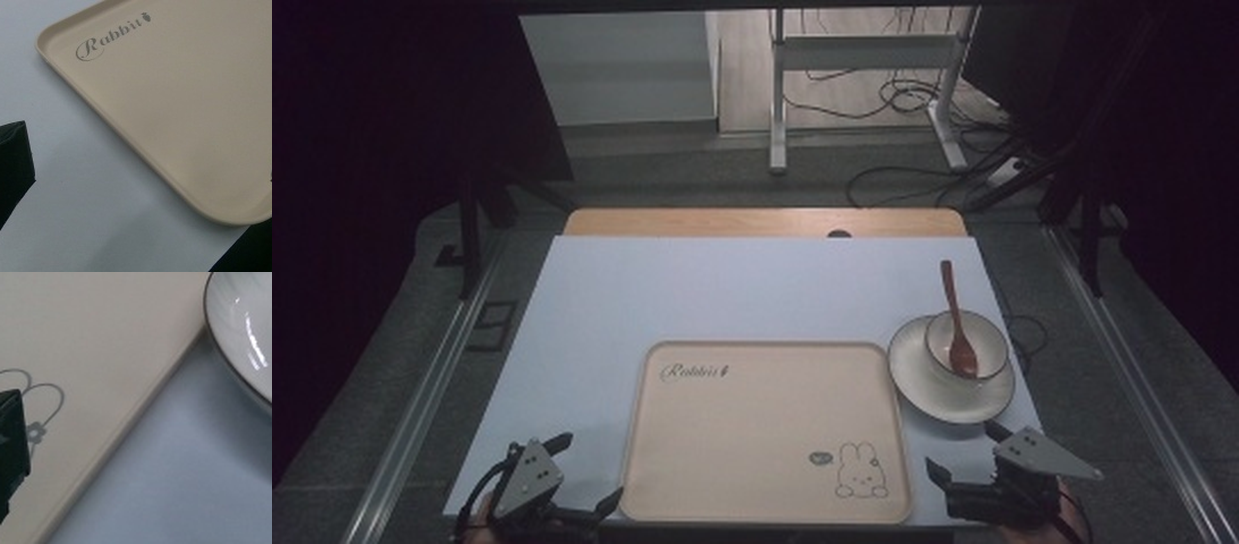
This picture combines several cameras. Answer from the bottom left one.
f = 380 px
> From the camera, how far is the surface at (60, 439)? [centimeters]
Its depth is about 18.3 cm.
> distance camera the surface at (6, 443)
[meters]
It's roughly 0.081 m from the lens.
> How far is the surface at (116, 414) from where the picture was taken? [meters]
It's about 0.189 m away.
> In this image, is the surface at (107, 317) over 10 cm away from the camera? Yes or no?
yes
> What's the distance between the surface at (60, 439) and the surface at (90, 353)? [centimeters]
It's about 5.7 cm.
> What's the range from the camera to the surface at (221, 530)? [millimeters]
The surface at (221, 530) sits about 152 mm away.
